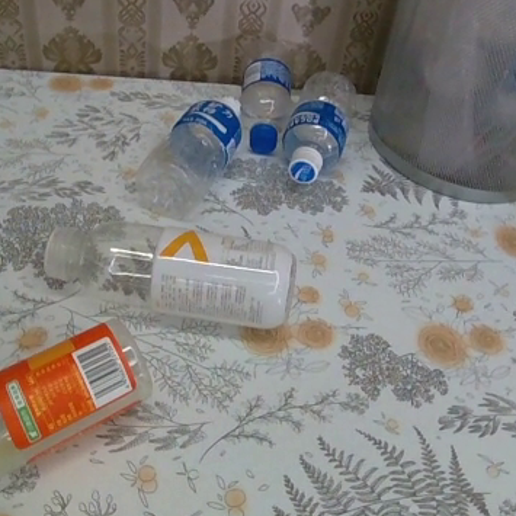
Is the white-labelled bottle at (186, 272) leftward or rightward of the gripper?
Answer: From what I can see, left.
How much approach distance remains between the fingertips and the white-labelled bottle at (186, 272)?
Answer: Approx. 0.282 m.
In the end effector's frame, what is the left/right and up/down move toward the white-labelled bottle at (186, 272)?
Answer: Shift 0.054 m left and 0.142 m down.
